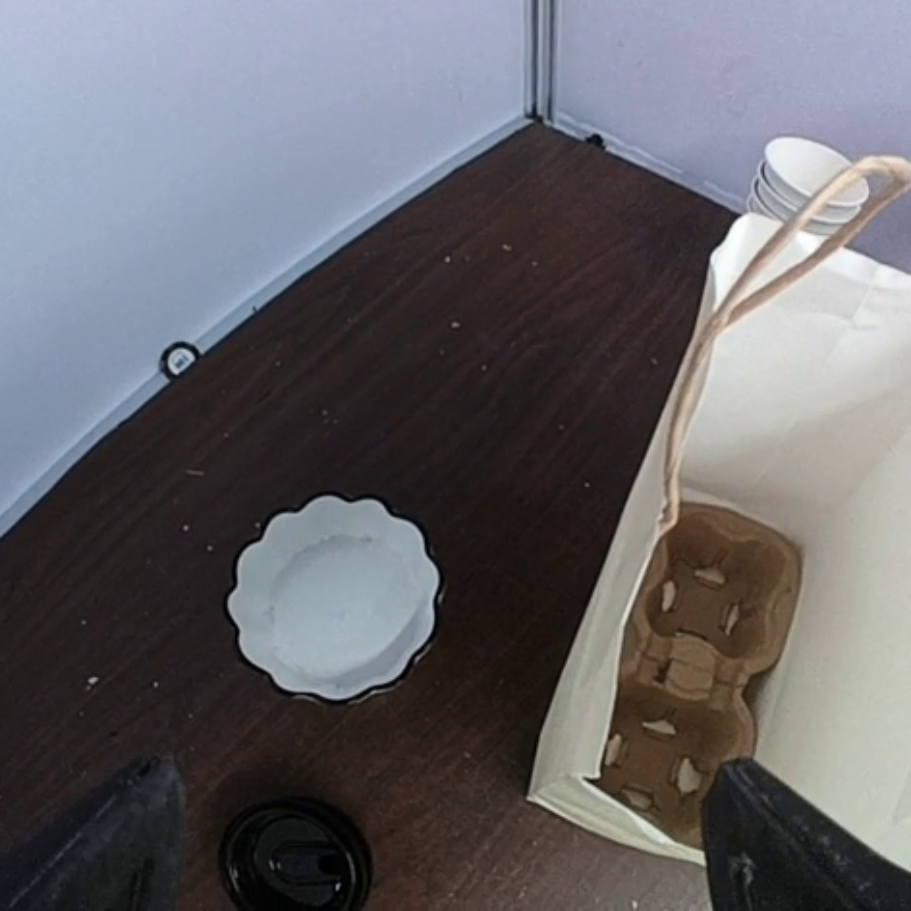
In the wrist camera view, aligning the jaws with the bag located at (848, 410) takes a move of 19 centimeters right and 0 centimeters up.
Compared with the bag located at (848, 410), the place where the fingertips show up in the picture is lower.
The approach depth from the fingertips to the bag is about 19 centimeters.
